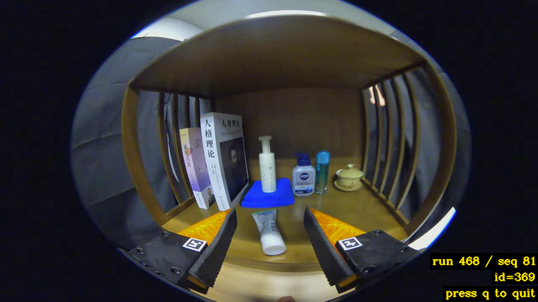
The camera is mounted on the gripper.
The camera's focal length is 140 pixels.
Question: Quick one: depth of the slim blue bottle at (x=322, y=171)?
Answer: 34.3 cm

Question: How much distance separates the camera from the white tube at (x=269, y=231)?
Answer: 19.4 cm

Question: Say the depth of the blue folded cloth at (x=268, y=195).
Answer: 34.5 cm

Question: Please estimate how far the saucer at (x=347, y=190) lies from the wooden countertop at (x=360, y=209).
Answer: 9.3 cm

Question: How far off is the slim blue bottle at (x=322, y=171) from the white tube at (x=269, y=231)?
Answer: 22.3 cm

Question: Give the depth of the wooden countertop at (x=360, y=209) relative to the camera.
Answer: 25.5 cm

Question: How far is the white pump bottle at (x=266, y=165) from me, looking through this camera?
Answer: 35.4 cm

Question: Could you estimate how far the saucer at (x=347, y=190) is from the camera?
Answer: 34.0 cm

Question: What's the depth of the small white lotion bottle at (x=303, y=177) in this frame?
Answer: 34.1 cm

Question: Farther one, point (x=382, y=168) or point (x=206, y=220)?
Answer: point (x=382, y=168)

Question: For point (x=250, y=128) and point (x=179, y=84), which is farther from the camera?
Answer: point (x=250, y=128)

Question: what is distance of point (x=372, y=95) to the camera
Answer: 29.2 cm

